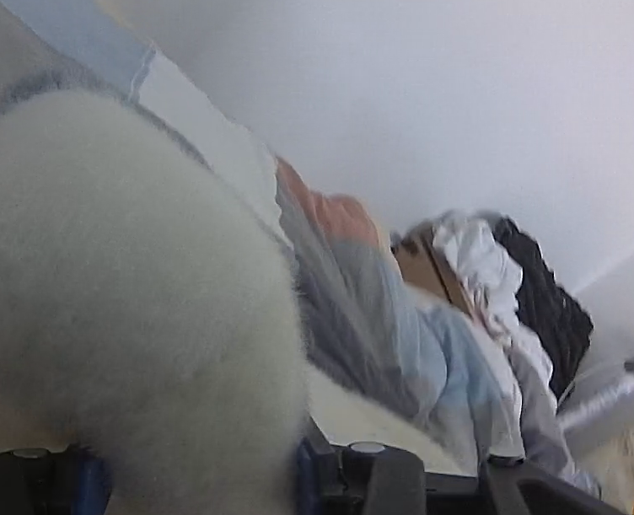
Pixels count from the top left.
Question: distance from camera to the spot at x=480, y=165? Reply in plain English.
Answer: 123.6 centimeters, roughly.

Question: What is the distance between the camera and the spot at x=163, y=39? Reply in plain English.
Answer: Approximately 99.4 centimeters.

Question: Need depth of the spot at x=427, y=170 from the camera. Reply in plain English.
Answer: Roughly 122.5 centimeters.

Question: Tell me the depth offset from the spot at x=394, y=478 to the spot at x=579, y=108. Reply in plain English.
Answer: Approximately 109.6 centimeters.

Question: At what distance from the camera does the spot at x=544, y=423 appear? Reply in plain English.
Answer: About 79.7 centimeters from the camera.

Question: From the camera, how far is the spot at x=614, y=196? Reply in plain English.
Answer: Roughly 133.5 centimeters from the viewpoint.

